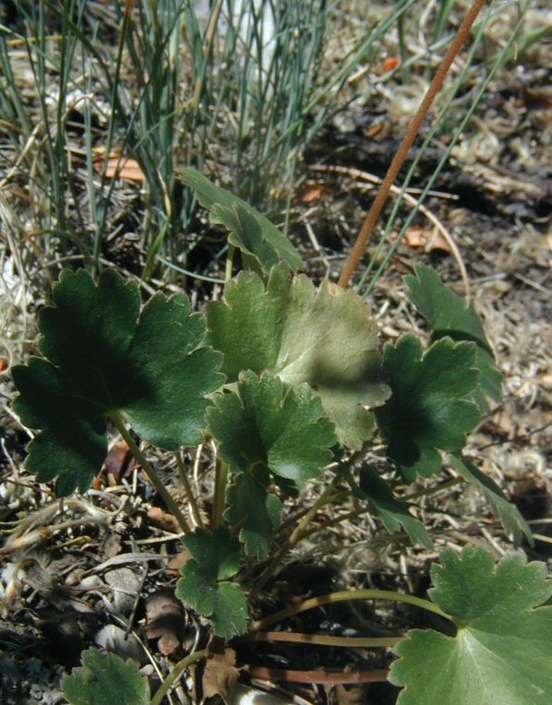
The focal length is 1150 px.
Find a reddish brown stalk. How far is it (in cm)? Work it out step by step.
Position in the image: (316, 675)
Endpoints: (247, 672), (386, 677)
Size in pixels = √((386 − 247)² + (677 − 672)²) = 139 px
True size ≈ 2.9 cm
Distance = focal length × true size / size in pixels = 1150 × 2.9 / 139 = 24.0 cm
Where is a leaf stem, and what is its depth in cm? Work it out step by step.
Position in the image: (346, 598)
Endpoints: (252, 624), (437, 605)
Size in pixels = √((437 − 252)² + (624 − 605)²) = 186 px
True size ≈ 3.8 cm
Distance = focal length × true size / size in pixels = 1150 × 3.8 / 186 = 23.5 cm
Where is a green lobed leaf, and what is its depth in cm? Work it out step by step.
Position in the image: (112, 375)
Endpoints: (27, 461), (189, 304)
Size in pixels = √((189 − 27)² + (461 − 304)²) = 226 px
True size ≈ 4.4 cm
Distance = focal length × true size / size in pixels = 1150 × 4.4 / 226 = 22.4 cm
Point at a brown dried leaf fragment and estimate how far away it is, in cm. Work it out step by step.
Position in the image: (165, 621)
Endpoints: (161, 590), (170, 655)
Size in pixels = √((170 − 161)² + (655 − 590)²) = 66 px
True size ≈ 1.4 cm
Distance = focal length × true size / size in pixels = 1150 × 1.4 / 66 = 24.4 cm
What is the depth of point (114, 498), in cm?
26.8
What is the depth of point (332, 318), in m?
0.24
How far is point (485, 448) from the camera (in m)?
0.32
